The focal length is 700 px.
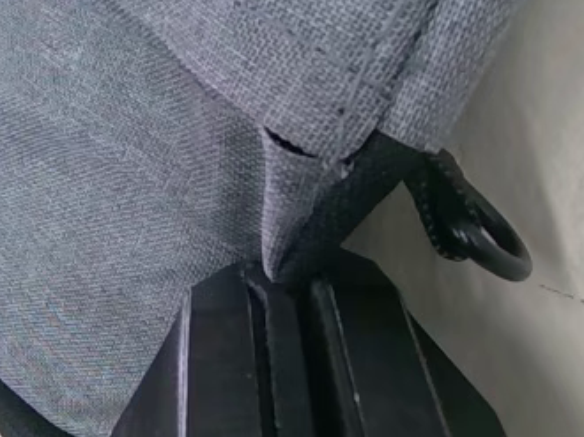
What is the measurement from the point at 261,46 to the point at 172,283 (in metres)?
0.037

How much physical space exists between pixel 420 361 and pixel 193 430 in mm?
23

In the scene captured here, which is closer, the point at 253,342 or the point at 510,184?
the point at 253,342

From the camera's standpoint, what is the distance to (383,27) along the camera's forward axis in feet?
0.224

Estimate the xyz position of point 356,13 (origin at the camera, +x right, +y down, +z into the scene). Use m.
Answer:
(0.006, -0.020, 0.069)

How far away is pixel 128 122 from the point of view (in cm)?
9.8

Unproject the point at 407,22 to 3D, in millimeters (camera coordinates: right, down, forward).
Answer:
(11, -19, 68)

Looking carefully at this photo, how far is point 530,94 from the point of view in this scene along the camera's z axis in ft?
0.285

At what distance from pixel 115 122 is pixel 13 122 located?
2.6 centimetres

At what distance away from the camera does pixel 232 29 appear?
0.077 metres

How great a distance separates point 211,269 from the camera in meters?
0.092

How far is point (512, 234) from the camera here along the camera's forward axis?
0.082 m

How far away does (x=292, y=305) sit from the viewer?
0.076 m

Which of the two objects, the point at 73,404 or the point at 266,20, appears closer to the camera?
the point at 266,20

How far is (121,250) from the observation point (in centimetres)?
10.2

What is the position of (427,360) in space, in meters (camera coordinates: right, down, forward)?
(0.013, 0.014, 0.070)

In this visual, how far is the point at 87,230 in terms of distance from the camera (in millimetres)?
106

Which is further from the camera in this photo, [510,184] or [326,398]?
[510,184]

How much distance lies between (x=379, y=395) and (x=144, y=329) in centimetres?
4.6

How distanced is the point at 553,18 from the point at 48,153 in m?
0.075
